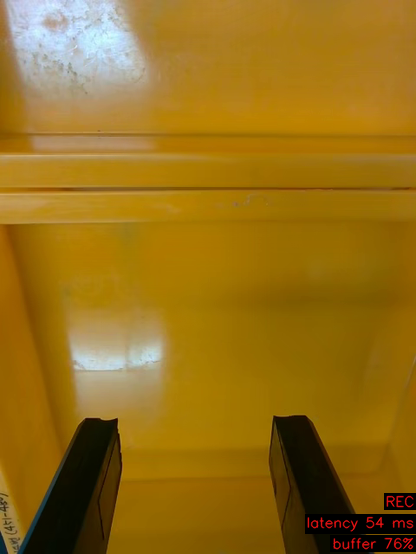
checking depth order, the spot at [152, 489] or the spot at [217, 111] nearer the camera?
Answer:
The spot at [217, 111].
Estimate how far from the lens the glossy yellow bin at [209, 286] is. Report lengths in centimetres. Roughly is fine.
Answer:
24cm.
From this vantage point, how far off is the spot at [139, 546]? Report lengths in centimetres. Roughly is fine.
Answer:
28cm.
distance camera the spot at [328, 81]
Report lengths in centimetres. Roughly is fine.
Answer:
19cm.
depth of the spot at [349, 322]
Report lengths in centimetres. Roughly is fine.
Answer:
26cm.
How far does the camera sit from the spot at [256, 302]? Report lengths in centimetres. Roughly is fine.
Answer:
25cm.
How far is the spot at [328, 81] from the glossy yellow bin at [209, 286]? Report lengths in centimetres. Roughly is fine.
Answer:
14cm.
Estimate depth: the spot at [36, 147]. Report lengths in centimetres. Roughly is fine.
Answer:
18cm.
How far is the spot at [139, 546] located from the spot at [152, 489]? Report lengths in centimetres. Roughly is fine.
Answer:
4cm.
